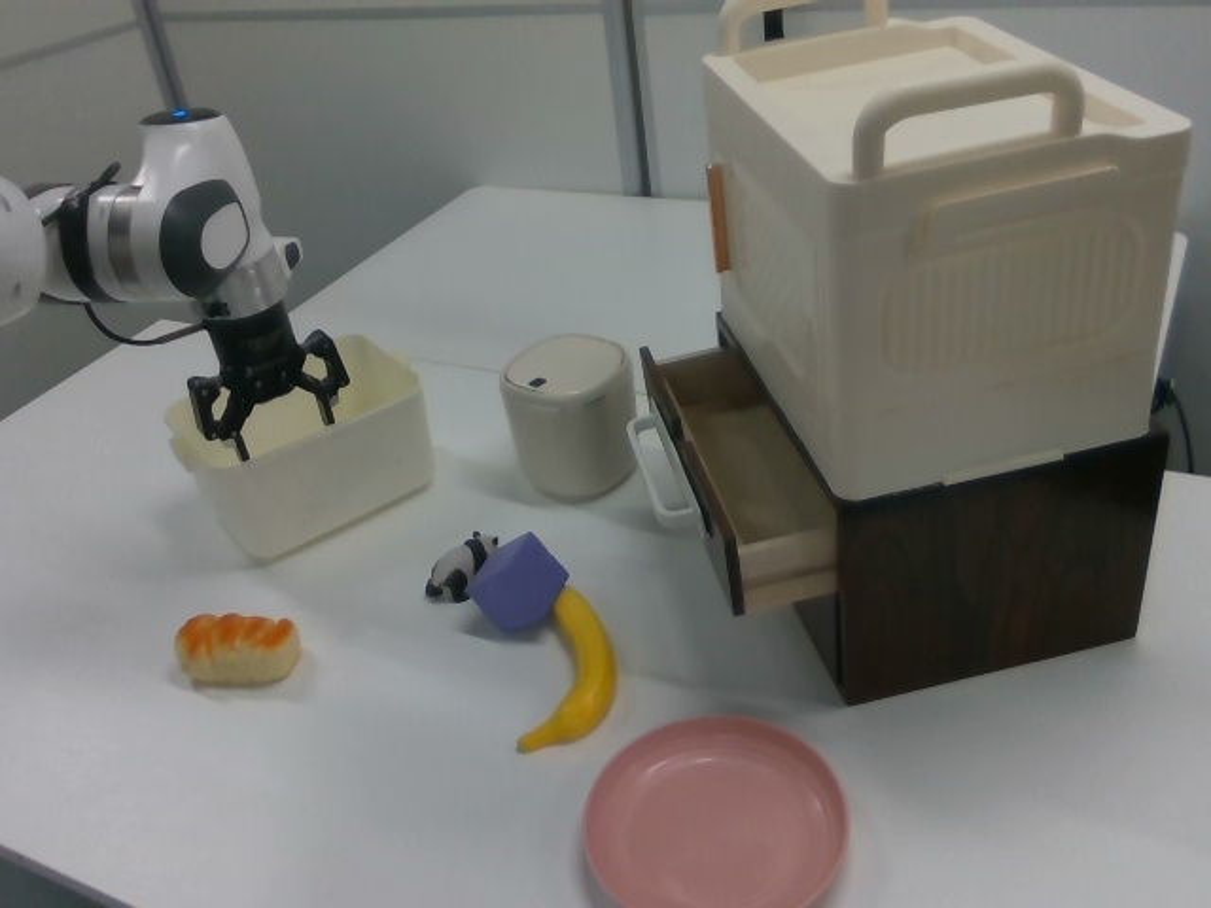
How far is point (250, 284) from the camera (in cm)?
104.0
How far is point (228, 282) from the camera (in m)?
1.029
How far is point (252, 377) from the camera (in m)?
1.116
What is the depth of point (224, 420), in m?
1.138
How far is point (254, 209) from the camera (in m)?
1.024
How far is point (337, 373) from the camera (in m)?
1.169
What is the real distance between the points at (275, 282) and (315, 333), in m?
0.099
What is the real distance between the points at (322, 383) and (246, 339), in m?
0.119
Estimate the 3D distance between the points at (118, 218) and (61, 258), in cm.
6.0
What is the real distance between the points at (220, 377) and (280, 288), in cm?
11.1
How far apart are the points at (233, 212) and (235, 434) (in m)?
0.252
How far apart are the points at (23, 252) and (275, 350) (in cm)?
37.7
